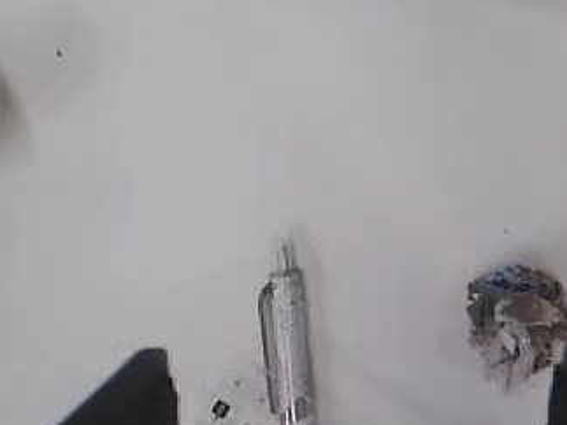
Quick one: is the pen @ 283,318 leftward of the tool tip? Yes
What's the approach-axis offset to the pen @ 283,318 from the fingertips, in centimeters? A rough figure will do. 15
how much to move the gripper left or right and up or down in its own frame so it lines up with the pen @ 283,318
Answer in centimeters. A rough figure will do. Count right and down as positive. (-2, 9)
